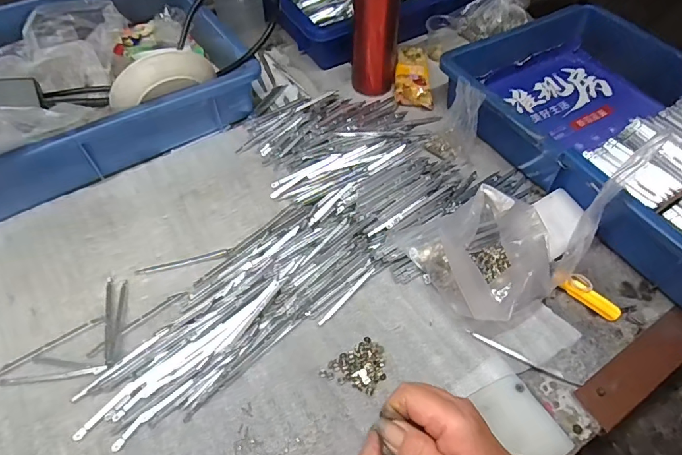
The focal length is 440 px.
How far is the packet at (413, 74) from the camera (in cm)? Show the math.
Edge pixels: (408, 46), (415, 107)
Actual size across the line of sight ≈ 8.8 cm
Apparent size = √((415 − 408)² + (107 − 46)²) = 61 px
Depth = focal length × actual size / apparent size = 440 × 8.8 / 61 = 63.5 cm
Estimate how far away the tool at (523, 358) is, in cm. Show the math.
Edge pixels: (467, 331), (578, 387)
Actual size across the line of sight ≈ 11.4 cm
Apparent size = √((578 − 467)² + (387 − 331)²) = 124 px
Depth = focal length × actual size / apparent size = 440 × 11.4 / 124 = 40.5 cm
